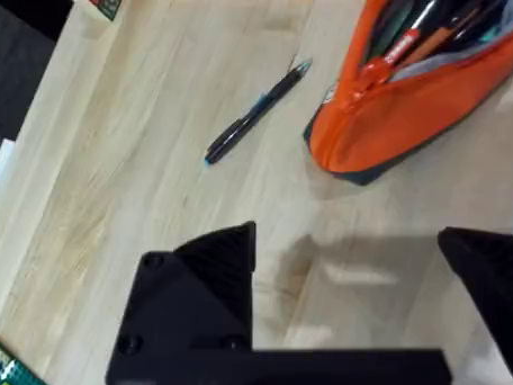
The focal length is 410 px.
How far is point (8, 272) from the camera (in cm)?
48.2
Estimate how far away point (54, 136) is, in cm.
49.8
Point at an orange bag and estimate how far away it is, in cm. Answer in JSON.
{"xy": [387, 108], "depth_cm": 29.2}
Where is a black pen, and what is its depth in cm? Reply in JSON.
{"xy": [242, 125], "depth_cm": 41.2}
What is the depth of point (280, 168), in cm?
39.9
